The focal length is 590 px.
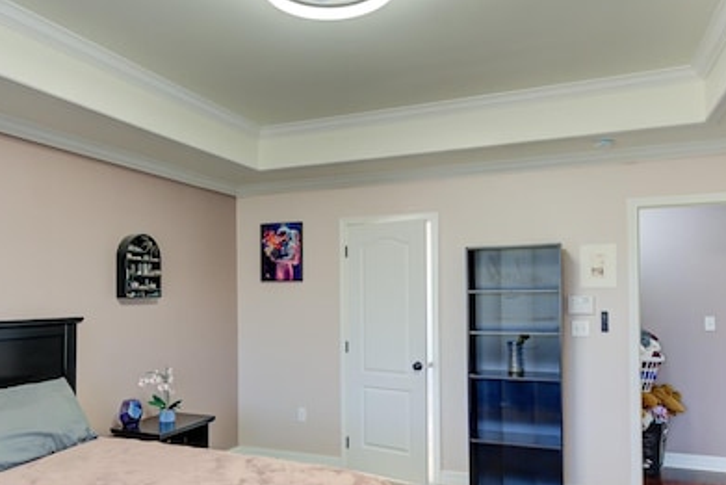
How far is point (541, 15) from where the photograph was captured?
2879mm

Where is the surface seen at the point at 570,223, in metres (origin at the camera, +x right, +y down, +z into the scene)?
(1.46, -0.12, 4.26)

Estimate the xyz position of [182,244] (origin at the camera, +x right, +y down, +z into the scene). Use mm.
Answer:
(-1400, 22, 4511)

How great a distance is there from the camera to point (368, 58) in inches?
130

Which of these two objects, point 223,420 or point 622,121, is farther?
point 223,420

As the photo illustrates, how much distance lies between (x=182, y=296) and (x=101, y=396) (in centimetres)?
105

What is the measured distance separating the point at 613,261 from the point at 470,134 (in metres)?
1.32

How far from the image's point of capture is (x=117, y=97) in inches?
129

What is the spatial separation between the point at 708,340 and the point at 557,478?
192cm

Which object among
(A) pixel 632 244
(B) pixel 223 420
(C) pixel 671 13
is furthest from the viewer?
(B) pixel 223 420

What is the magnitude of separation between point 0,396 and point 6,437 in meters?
0.28

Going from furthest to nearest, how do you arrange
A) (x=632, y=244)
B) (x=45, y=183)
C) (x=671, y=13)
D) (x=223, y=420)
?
(x=223, y=420)
(x=632, y=244)
(x=45, y=183)
(x=671, y=13)

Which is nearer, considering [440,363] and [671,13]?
[671,13]

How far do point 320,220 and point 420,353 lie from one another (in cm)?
140

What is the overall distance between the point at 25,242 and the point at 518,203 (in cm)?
326

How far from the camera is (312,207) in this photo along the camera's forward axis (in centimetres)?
501

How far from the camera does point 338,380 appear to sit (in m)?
4.81

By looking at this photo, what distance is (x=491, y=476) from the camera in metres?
4.22

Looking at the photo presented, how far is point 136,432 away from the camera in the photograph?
11.3ft

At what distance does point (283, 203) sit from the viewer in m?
5.12

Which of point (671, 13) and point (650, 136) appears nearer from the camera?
point (671, 13)

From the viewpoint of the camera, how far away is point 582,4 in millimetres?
2785

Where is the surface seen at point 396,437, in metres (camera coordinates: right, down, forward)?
(0.26, 1.55, 4.56)
